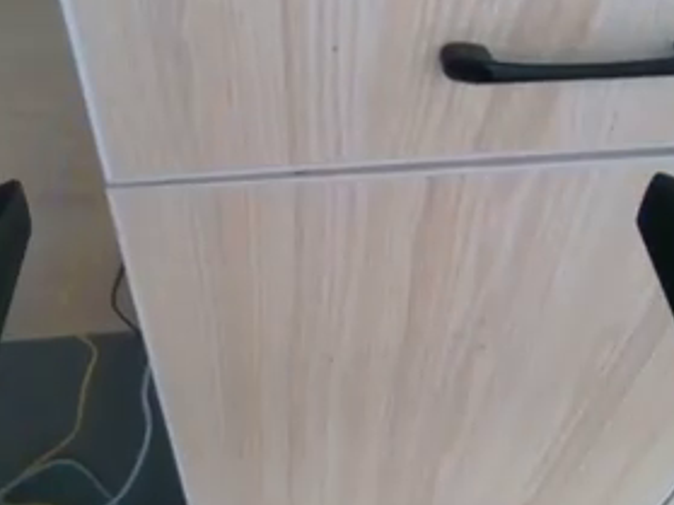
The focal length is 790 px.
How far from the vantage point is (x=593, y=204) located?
1.381ft

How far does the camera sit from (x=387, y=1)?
11.97 inches

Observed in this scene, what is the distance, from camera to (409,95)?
34.3 centimetres

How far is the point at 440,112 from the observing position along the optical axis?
354mm

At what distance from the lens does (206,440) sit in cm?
57.3

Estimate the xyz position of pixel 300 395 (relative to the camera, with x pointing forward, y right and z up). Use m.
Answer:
(0.538, -0.025, -0.096)

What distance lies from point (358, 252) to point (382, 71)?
0.120 metres

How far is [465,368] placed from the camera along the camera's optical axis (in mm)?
539

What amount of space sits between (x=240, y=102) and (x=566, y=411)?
40.1 centimetres

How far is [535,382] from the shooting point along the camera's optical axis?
570mm

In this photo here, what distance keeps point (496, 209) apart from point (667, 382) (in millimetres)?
277

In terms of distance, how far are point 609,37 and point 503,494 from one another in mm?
503

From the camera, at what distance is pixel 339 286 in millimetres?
445

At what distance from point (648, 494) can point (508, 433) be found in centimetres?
24.6

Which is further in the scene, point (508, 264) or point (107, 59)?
point (508, 264)

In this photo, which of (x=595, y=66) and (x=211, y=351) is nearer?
(x=595, y=66)

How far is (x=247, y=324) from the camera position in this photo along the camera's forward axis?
46.2cm

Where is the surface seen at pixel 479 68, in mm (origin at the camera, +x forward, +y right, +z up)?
(324, 57, 74)

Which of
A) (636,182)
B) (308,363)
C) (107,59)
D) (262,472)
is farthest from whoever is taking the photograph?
(262,472)

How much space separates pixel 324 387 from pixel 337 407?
0.031 meters

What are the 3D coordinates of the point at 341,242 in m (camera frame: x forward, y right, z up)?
(0.414, 0.002, 0.005)

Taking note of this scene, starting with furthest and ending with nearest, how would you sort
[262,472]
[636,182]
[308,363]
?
[262,472]
[308,363]
[636,182]
